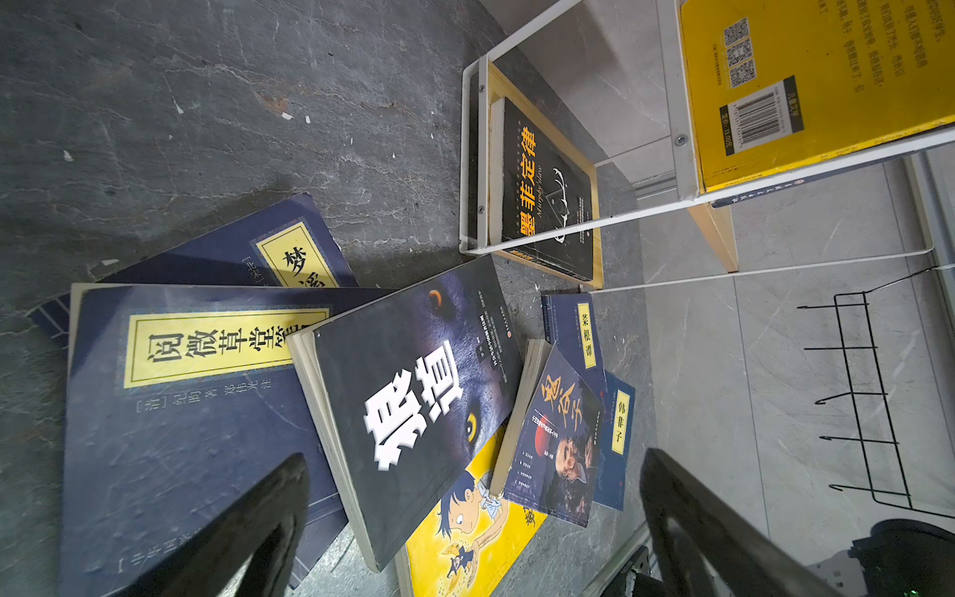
> Assuming the dark portrait book at 409,367 and the black book at 538,195 were identical in real size, which would cover fewer pixels, the black book at 538,195 or the dark portrait book at 409,367?
the black book
> If the arm drove the camera straight at either of the dark portrait book at 409,367 or the black book at 538,195 at the same speed, which would leave more time to stop before impact?
the black book
